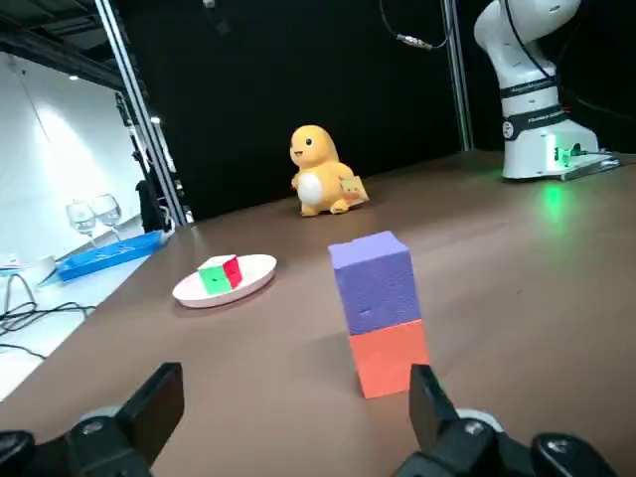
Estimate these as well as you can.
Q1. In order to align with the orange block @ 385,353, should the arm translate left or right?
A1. right

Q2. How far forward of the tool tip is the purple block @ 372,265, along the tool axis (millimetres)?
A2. 142

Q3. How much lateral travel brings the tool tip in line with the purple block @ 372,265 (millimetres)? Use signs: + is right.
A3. +46

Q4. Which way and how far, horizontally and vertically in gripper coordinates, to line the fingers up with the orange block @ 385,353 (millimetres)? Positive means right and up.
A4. (+59, -59)

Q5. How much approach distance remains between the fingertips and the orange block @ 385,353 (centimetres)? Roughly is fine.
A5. 15

